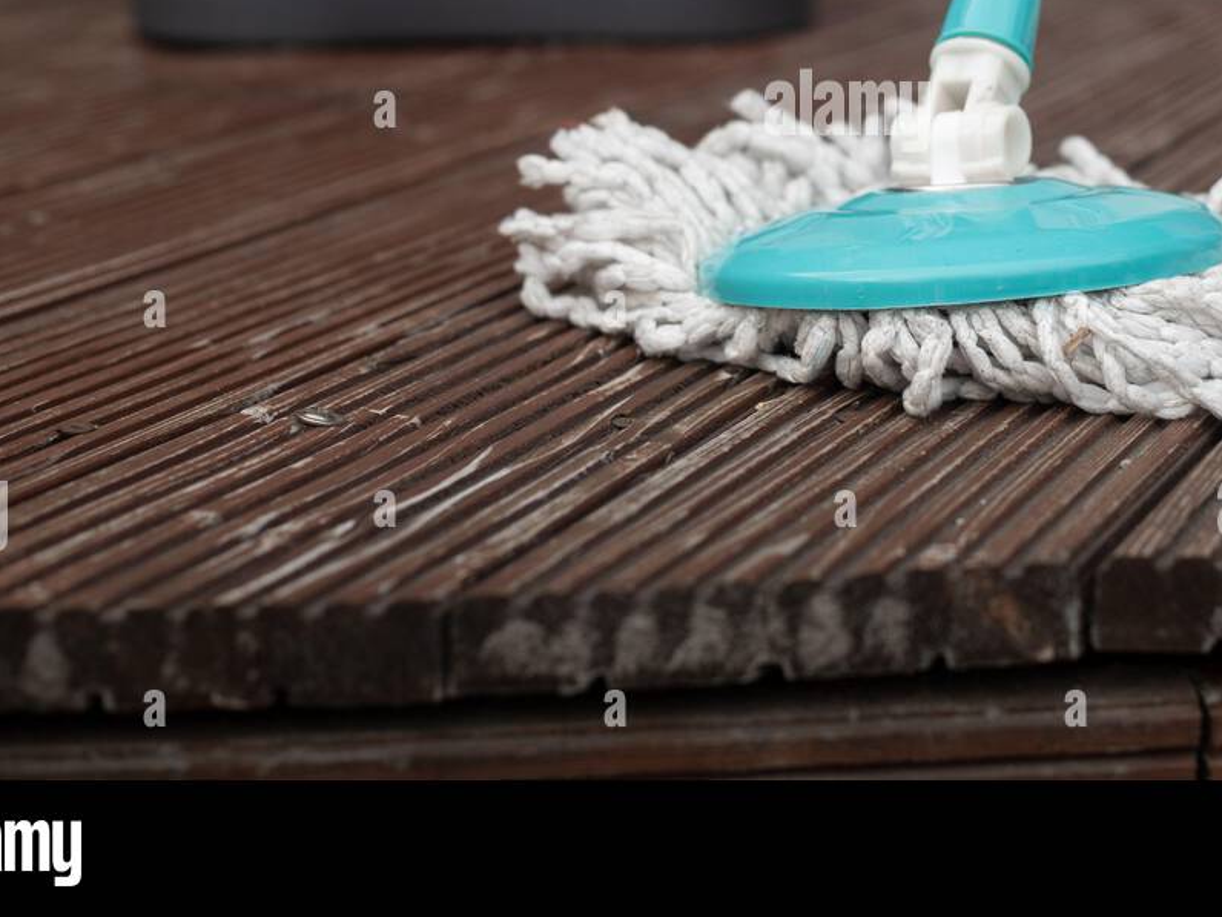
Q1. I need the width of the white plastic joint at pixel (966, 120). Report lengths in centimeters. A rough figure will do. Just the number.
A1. 4

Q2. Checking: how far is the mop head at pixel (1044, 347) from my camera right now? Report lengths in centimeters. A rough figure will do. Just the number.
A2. 124

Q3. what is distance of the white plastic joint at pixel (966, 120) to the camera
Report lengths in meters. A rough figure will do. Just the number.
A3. 1.32

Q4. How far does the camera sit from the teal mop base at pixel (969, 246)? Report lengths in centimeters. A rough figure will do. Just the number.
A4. 125

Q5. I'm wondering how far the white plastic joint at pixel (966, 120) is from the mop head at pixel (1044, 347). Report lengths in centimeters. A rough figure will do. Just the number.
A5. 11

